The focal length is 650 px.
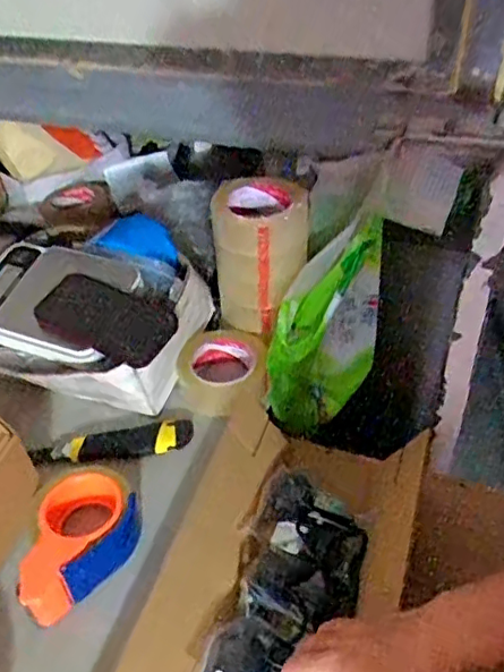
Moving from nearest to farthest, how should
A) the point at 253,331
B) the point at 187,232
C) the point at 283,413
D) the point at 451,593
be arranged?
1. the point at 451,593
2. the point at 253,331
3. the point at 283,413
4. the point at 187,232

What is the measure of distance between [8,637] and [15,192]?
2.963 ft

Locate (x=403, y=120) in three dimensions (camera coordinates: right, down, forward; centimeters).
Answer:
(15.2, -21.6, 65.1)

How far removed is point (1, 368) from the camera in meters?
0.769

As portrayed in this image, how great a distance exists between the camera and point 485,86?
70.6 cm

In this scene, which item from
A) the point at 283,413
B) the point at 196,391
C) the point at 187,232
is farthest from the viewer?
the point at 187,232

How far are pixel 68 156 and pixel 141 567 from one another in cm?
85.5

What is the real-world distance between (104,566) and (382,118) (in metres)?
0.527

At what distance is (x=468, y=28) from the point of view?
640 millimetres

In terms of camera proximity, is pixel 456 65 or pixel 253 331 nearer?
pixel 456 65

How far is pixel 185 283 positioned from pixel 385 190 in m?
0.276

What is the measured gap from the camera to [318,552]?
67.0 cm

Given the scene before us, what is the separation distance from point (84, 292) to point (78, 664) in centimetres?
42.0

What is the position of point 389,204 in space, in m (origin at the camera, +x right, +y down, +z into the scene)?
(0.175, -0.168, 0.830)

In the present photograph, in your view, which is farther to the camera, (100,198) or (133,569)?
(100,198)

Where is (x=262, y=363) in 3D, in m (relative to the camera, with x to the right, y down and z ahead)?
(0.013, 0.036, 0.844)

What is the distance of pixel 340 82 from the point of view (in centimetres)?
66.7

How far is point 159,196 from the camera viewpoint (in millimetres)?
1094

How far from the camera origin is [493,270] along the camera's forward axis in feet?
2.491

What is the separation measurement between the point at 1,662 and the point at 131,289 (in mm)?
427

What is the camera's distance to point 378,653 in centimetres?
49.1

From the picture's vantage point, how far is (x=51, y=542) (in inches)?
24.32

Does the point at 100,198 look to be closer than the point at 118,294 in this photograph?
No
